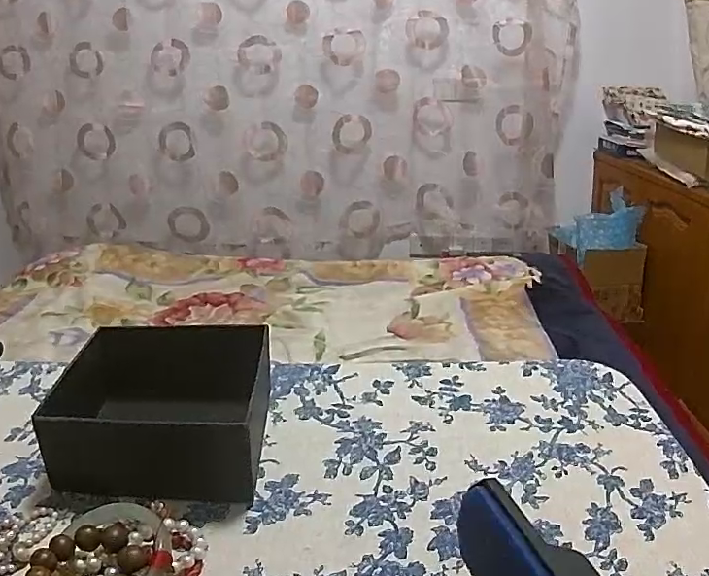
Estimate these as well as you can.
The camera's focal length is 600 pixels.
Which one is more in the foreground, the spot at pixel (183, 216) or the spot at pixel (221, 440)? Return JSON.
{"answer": "spot at pixel (221, 440)"}
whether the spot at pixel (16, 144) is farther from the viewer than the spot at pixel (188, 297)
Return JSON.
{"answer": true}
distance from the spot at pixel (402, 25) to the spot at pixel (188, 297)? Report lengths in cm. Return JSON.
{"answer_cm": 131}
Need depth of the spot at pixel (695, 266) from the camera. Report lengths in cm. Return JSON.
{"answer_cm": 155}
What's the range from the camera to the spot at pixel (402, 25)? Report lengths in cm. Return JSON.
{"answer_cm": 202}
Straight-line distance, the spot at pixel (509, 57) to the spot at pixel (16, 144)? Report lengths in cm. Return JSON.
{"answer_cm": 193}
